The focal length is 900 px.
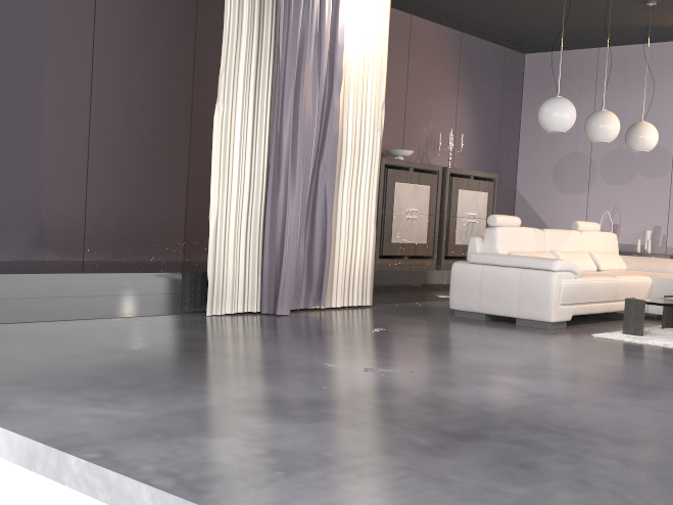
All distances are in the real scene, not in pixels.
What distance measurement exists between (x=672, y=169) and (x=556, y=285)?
4440mm

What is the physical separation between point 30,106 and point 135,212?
1.21 m

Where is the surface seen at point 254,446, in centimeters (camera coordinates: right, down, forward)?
(-26, 62, 291)

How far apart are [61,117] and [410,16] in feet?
14.8

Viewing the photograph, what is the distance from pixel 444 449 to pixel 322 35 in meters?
4.51

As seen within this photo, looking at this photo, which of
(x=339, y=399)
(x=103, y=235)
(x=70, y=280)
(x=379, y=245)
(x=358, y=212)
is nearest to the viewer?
(x=339, y=399)

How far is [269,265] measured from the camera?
21.9ft

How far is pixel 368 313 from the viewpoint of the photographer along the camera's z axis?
728 cm

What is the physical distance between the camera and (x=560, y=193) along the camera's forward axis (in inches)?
449

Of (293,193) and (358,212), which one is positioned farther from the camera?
(358,212)

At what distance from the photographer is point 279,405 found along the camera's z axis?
3561 mm

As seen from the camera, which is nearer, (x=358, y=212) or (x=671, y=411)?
(x=671, y=411)

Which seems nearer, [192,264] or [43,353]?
[43,353]

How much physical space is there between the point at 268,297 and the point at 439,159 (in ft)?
14.4

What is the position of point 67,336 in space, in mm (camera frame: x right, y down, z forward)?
(-1501, 471, 5017)

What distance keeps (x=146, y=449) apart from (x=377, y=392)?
1.41 metres

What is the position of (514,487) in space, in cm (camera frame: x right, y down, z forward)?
(52, 68, 264)

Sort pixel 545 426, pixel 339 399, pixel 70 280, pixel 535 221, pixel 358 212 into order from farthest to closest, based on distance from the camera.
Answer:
pixel 535 221 > pixel 358 212 > pixel 70 280 > pixel 339 399 > pixel 545 426

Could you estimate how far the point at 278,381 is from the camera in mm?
4059

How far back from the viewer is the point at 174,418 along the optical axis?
3222 millimetres

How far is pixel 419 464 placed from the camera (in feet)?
9.25

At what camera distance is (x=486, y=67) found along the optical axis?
1108 cm

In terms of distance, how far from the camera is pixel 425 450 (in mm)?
3001
